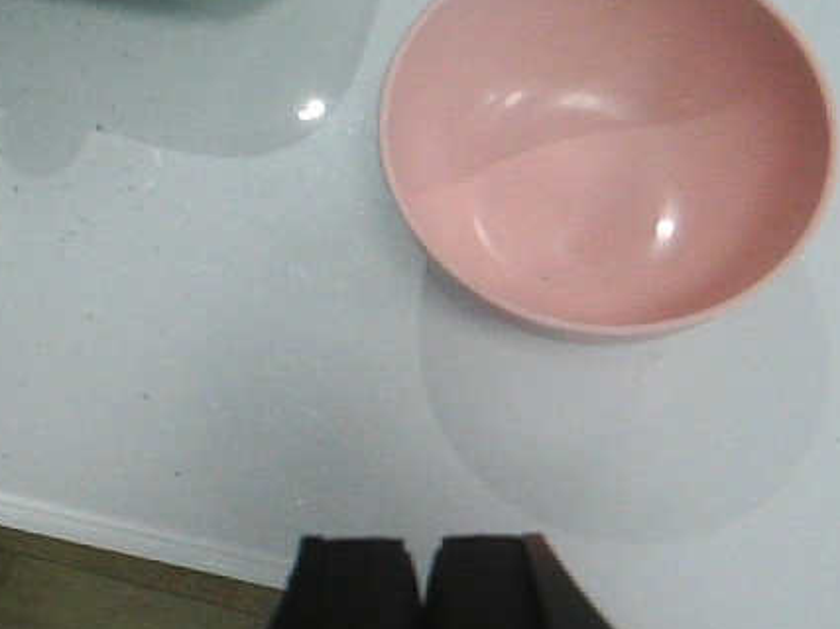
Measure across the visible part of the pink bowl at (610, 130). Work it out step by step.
Actual size ~ 13.8 cm
Edge pixels: (380, 136), (833, 136)
Size in pixels = 833 - 380 = 453 px
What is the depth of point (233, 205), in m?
0.349
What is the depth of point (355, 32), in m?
0.372
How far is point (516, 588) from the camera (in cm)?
9.9
